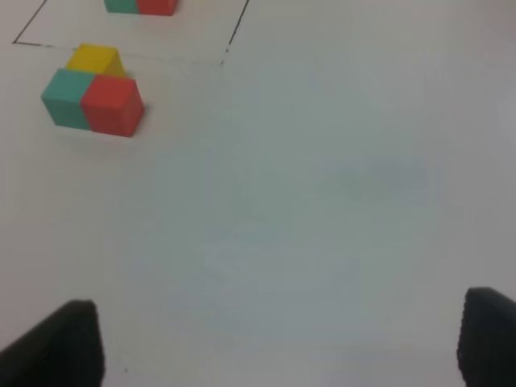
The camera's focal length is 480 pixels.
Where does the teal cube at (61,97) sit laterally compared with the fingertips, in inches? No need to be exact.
Looks like 7 in to the left.
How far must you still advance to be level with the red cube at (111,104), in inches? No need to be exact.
The red cube at (111,104) is 13 in ahead.
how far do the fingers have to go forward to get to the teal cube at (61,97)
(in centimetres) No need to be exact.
I'd say 34 cm.
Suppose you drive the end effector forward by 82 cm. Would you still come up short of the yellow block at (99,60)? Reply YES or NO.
NO.
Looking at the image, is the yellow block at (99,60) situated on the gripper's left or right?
It's left for the yellow block at (99,60).
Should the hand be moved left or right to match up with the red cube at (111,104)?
The answer is left.
